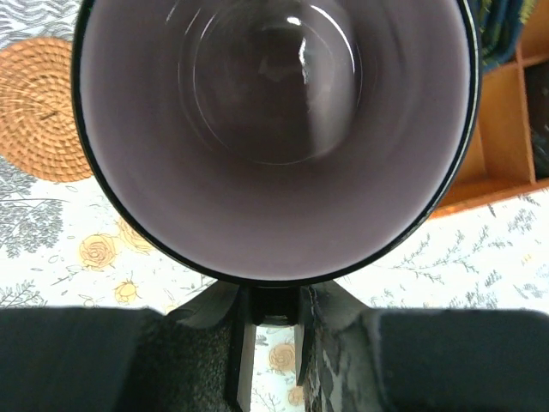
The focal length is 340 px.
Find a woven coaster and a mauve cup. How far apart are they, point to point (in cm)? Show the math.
Woven coaster: at (39, 136), depth ≈ 23.5 cm
Mauve cup: at (275, 139), depth ≈ 14.4 cm
Offset in the image plane ≈ 16.9 cm
Depth offset = 23.5 - 14.4 = 9.1 cm
Straight-line distance = sqrt(offset in the image plane^2 + depth offset^2) = sqrt(16.9^2 + 9.1^2) = 19.2 cm
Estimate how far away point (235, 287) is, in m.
0.093
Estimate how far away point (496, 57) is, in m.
0.202
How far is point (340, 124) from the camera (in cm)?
13.7
